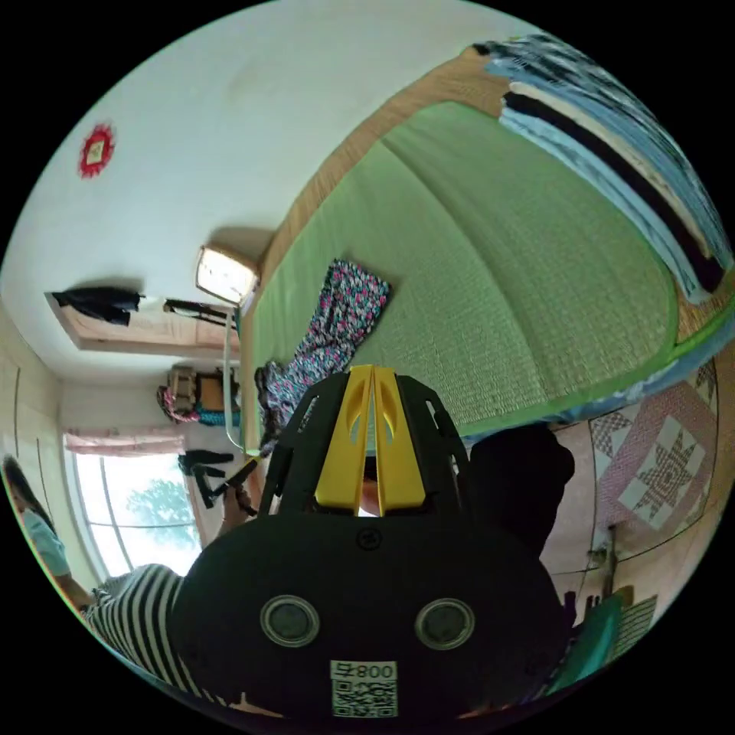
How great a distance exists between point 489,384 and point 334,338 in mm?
282

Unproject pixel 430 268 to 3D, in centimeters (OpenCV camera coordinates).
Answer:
(8.6, -15.1, 27.3)

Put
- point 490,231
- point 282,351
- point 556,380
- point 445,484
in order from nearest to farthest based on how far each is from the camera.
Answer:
point 445,484 → point 556,380 → point 490,231 → point 282,351

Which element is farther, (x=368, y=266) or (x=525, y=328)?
(x=368, y=266)

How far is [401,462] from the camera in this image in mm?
71

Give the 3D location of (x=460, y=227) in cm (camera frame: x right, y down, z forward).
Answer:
(12.6, -20.4, 24.0)

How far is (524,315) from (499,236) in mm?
108

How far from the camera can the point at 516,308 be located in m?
0.195

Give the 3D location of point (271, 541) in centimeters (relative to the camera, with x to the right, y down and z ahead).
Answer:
(-2.5, 4.2, 4.2)

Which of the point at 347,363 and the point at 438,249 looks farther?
the point at 347,363

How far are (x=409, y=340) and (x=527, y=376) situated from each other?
0.159 meters

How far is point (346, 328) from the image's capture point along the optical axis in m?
0.379

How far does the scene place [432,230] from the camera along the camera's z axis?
271mm

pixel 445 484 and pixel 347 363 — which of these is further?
pixel 347 363

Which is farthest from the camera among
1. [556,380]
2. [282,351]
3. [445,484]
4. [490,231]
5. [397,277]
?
[282,351]

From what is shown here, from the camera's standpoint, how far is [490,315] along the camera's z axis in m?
0.216

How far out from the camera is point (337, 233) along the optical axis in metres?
0.452

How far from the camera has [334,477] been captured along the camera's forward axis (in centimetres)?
6.5

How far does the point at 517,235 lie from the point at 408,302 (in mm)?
173

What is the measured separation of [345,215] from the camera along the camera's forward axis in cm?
43.5

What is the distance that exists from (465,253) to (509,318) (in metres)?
0.106

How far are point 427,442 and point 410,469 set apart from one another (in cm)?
1.3

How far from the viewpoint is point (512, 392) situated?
0.641 feet
